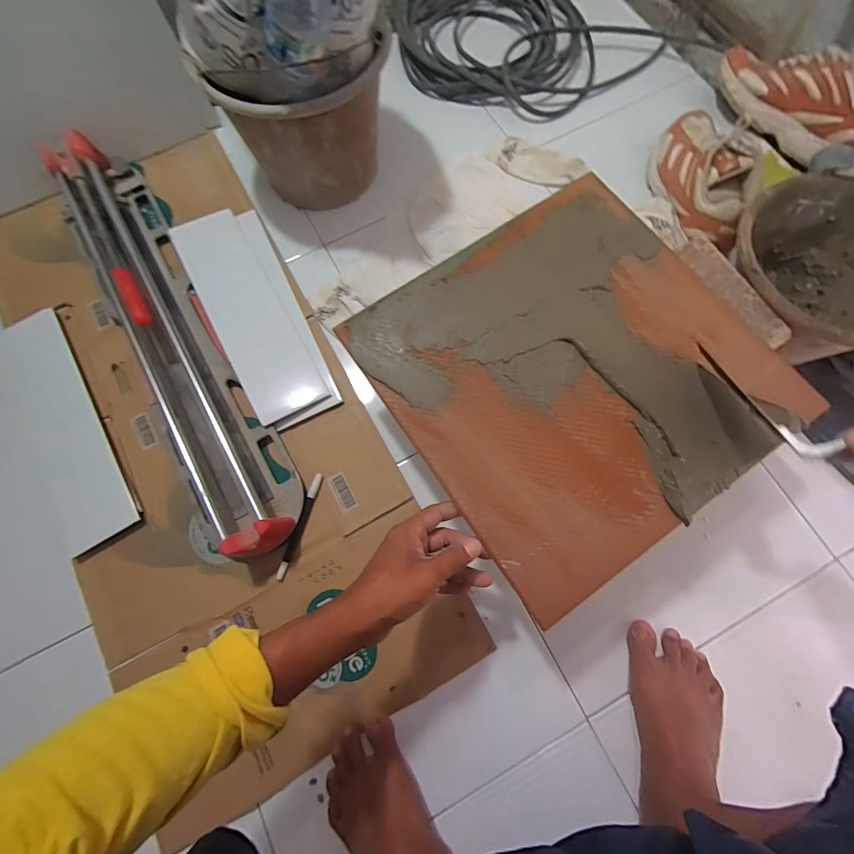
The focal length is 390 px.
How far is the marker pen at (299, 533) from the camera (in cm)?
54.5
